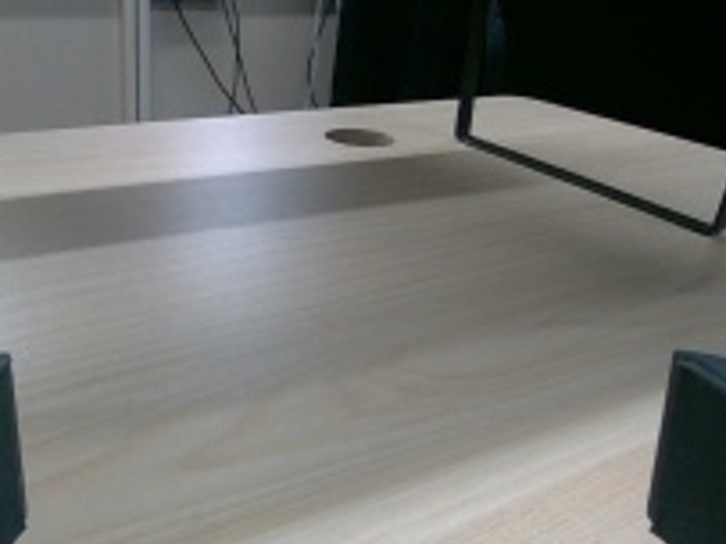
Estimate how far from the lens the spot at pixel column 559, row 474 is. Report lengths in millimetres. It's about 186 mm away.
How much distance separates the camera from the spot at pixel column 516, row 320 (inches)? Close to 10.4 in.
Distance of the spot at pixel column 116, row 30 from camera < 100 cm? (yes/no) no
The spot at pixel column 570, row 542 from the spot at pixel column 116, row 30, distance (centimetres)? It comes to 144.4 cm.
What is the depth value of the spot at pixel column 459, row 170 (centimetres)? Looks like 43.2 cm.
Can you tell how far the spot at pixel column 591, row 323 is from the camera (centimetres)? Roughly 26.8 cm.
